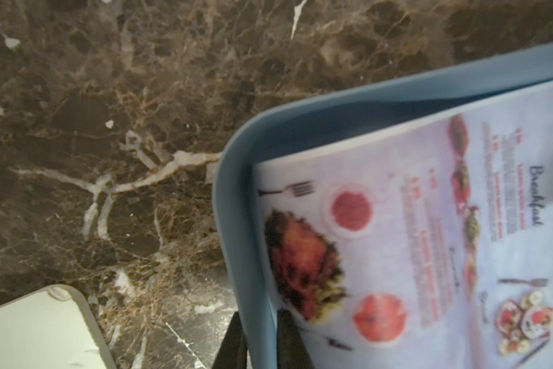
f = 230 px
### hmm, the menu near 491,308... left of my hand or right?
Right

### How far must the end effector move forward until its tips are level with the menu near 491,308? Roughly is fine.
1 centimetre

